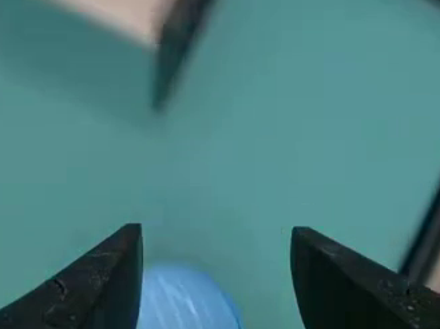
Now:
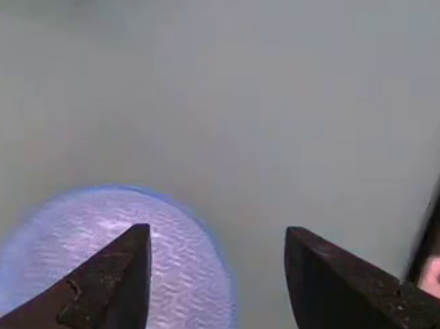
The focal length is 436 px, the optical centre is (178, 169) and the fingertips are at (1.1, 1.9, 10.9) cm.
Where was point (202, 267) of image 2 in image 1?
[218, 323]
